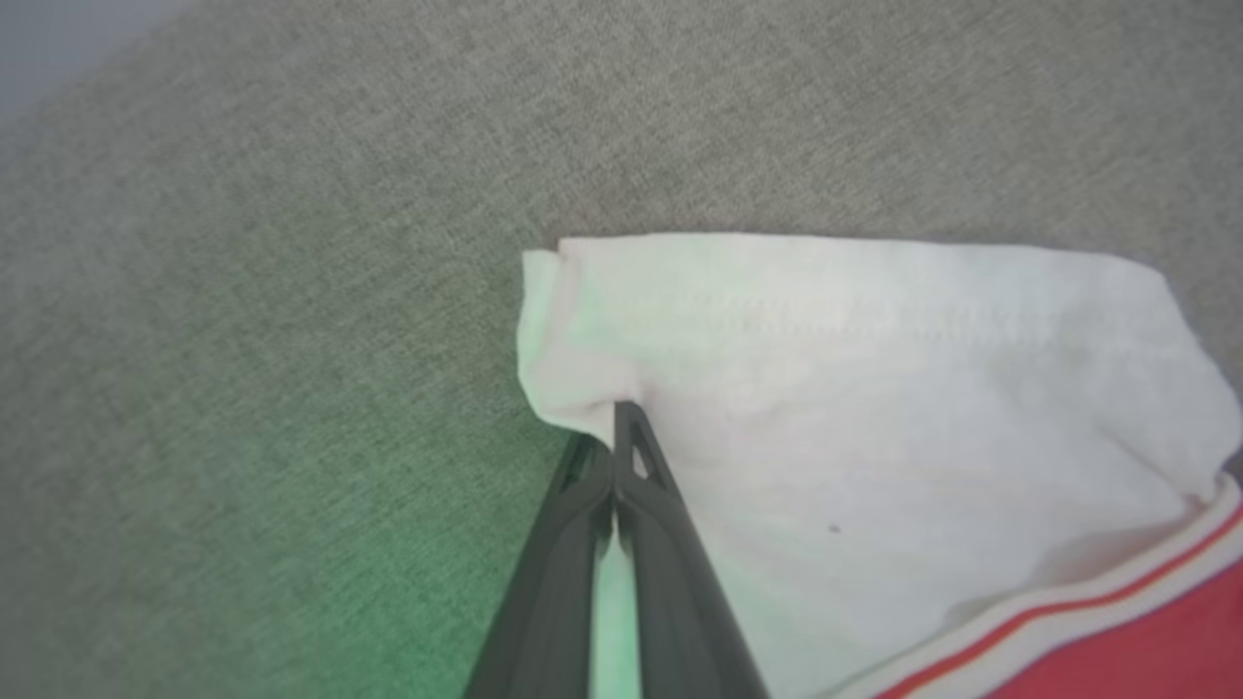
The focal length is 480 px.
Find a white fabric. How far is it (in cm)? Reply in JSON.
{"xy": [943, 411], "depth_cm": 10.5}
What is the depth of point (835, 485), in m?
0.103
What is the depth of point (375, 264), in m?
0.099
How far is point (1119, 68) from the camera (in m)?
0.108
